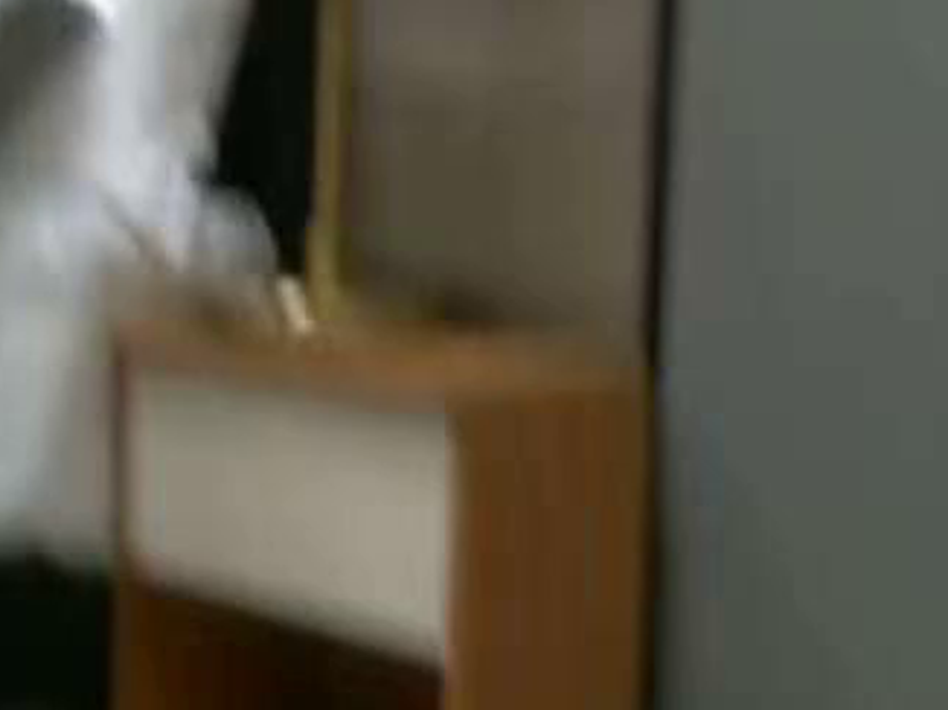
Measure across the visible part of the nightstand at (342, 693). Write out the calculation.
Actual size ≈ 48.7 cm
Edges: (115, 687), (638, 701)
Size in pixels = √((638 − 115)² + (701 − 687)²) = 523 px
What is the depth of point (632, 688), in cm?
133.7
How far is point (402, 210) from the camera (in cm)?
149.4
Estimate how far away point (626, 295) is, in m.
1.379
